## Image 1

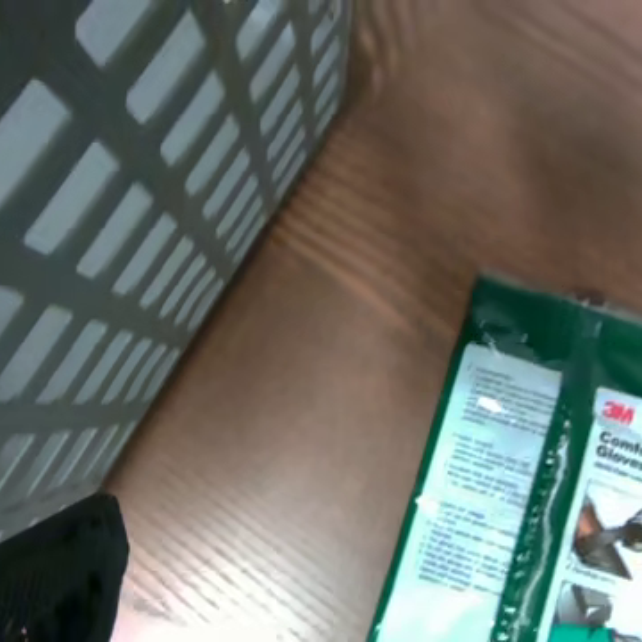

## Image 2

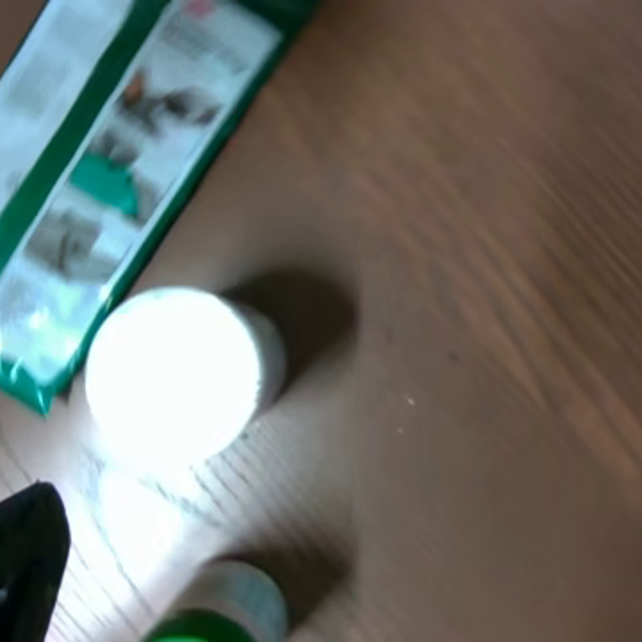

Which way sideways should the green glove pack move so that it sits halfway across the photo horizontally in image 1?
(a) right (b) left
(b)
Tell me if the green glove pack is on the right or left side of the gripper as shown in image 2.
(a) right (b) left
(b)
